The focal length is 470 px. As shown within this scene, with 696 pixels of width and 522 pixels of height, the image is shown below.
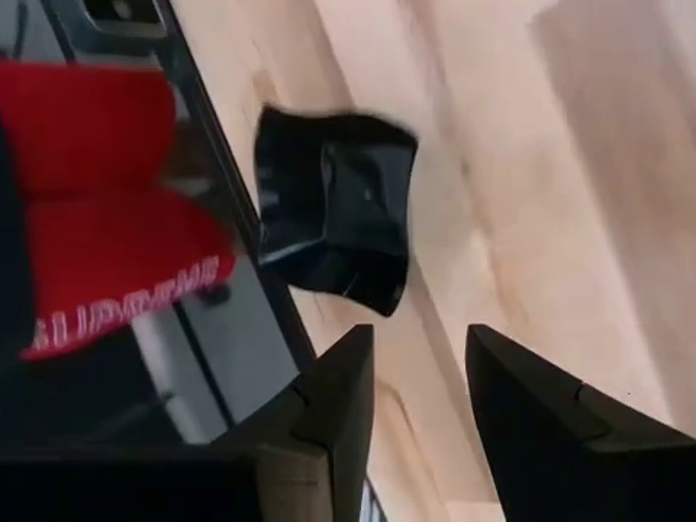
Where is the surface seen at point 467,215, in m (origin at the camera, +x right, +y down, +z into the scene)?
(0.055, -0.021, 0.212)

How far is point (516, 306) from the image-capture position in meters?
0.210

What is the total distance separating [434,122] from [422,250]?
61 millimetres

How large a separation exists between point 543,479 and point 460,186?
0.524ft

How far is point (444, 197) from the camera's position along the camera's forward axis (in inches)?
8.54

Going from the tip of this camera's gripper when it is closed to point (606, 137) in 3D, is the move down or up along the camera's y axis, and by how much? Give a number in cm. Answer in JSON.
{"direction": "up", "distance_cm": 6.6}

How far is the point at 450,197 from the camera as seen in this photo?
0.706 feet

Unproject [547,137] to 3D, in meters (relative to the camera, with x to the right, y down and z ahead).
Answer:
(0.080, -0.050, 0.183)

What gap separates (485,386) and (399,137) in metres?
0.155

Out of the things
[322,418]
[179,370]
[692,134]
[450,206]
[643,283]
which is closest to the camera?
[322,418]

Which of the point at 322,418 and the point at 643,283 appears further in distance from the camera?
the point at 643,283

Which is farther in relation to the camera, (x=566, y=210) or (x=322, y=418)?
(x=566, y=210)

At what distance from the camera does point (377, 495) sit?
0.298 m

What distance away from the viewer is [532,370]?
3.09 inches

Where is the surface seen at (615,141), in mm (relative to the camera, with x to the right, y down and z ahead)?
(100, -45, 169)

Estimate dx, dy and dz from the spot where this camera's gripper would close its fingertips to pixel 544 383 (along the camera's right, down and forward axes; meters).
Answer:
(0.013, 0.001, -0.035)

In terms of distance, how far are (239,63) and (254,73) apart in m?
0.012

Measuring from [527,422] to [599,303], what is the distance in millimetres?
140

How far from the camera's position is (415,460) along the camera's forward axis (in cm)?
27.0

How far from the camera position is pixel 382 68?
218 millimetres

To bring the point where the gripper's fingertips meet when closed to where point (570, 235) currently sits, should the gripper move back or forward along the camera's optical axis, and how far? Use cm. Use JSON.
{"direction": "forward", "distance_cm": 8.0}

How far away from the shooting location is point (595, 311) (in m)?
0.190

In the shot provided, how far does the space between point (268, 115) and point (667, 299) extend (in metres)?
0.210

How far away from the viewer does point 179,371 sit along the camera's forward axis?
203.2 cm

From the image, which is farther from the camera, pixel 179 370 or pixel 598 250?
pixel 179 370

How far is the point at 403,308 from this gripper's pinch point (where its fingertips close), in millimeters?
140

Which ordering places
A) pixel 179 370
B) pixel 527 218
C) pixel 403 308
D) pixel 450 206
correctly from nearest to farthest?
pixel 527 218
pixel 450 206
pixel 403 308
pixel 179 370
